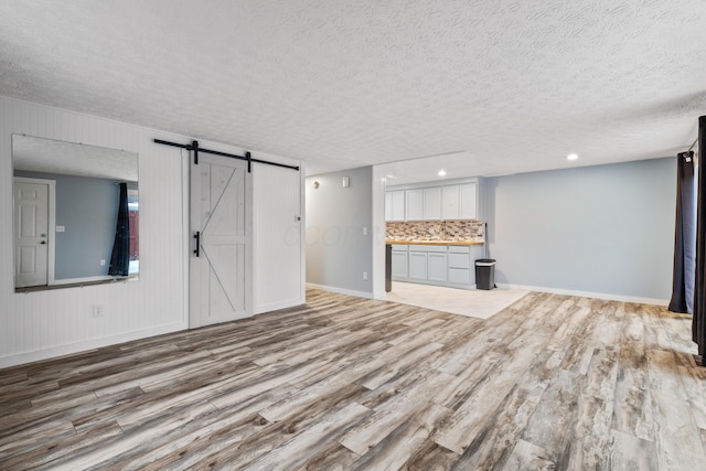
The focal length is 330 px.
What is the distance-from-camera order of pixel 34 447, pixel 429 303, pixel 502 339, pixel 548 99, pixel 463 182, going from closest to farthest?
pixel 34 447
pixel 548 99
pixel 502 339
pixel 429 303
pixel 463 182

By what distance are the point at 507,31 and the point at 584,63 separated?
79 cm

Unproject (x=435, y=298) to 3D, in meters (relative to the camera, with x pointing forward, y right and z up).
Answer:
(6.03, 1.52, -1.16)

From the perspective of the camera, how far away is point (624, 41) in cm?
203

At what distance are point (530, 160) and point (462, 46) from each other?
4.13 meters

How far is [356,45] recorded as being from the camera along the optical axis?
6.91 feet

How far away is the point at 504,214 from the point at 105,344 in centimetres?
709

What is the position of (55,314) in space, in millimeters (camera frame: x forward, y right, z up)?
(3260, -2965, -792)

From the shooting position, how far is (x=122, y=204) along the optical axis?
3.66m

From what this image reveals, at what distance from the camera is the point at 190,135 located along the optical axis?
411cm

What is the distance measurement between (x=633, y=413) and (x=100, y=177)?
17.0 ft

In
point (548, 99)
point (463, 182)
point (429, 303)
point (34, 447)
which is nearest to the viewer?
point (34, 447)

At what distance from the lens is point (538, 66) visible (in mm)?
2369

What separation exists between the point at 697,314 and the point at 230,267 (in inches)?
213

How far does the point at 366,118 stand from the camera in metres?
3.47

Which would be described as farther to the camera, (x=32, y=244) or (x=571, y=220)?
(x=571, y=220)

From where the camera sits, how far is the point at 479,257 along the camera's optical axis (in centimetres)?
724

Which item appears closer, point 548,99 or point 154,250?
point 548,99

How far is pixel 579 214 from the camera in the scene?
6109 mm

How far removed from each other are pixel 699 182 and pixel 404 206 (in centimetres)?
541

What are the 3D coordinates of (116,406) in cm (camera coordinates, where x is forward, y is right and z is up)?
(236, -171, -124)

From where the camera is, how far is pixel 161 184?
13.0 feet

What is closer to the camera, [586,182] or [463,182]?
[586,182]
